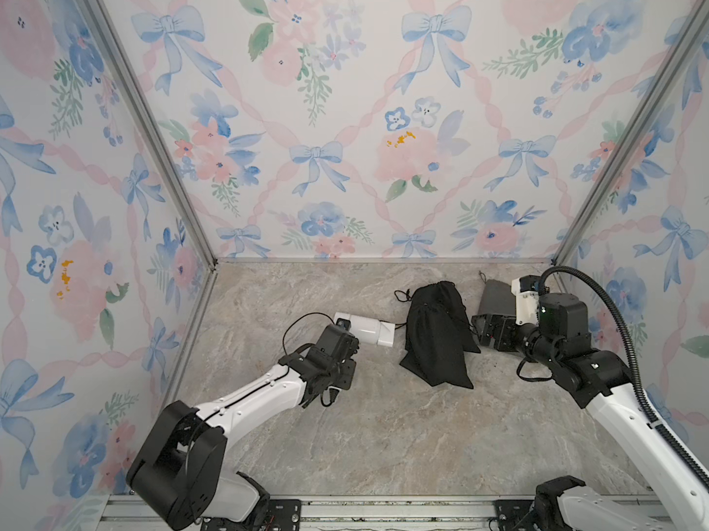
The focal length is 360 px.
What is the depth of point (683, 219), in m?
0.79
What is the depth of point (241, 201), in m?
1.08
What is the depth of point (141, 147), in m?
0.90
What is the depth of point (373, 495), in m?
0.79
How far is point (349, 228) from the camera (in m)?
1.17
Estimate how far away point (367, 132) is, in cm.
93.1
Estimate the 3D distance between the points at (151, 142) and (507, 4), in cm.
85.8
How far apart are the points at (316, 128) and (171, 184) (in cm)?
43.1
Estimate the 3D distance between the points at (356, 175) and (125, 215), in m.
0.58
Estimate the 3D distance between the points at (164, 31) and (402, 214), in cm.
71.1
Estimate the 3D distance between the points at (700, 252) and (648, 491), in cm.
53.1
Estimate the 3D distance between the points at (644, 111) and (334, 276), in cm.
90.1
